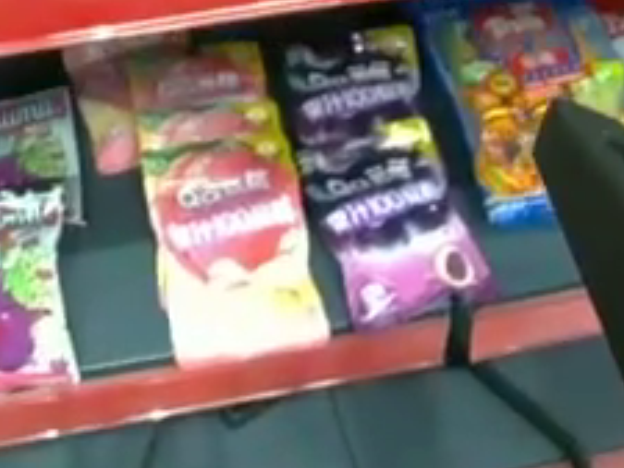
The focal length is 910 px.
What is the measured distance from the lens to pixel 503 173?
74.0cm

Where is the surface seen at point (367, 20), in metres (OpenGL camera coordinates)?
(0.045, 0.185, -0.810)

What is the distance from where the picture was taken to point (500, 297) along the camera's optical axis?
72.4 cm

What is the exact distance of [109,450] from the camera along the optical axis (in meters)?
1.000

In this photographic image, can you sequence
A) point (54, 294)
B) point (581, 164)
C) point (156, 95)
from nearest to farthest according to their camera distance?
point (581, 164) → point (54, 294) → point (156, 95)

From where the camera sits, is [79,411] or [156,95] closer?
[79,411]

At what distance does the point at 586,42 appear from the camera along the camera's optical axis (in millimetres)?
819

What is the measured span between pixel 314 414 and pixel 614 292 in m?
0.976

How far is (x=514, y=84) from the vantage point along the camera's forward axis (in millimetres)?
779

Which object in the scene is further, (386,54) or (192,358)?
(386,54)

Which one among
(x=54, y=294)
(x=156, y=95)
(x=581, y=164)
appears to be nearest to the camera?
(x=581, y=164)

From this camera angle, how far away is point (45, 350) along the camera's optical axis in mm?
624

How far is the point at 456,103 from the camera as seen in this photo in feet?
2.516

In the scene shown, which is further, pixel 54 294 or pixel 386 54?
pixel 386 54

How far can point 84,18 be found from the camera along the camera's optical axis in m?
0.297

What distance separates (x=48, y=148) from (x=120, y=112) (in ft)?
0.223

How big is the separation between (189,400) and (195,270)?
98mm

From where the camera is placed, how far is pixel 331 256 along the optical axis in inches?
27.83

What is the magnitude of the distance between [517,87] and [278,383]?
0.307 m

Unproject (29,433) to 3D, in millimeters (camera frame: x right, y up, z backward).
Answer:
(-206, -147, -651)

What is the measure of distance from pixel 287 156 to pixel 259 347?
147 millimetres

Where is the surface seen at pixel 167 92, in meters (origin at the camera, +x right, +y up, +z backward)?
(-0.119, 0.115, -0.741)

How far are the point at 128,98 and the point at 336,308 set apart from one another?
24.0 cm
